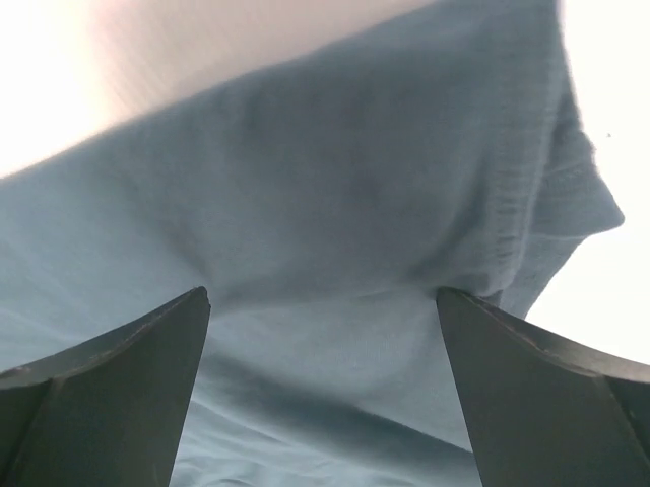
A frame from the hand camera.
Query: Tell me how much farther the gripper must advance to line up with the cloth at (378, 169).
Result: 1.2 centimetres
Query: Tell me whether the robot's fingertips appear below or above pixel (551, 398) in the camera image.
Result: above
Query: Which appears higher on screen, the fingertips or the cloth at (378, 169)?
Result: the cloth at (378, 169)
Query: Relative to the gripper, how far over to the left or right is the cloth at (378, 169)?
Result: 1.7 centimetres to the right
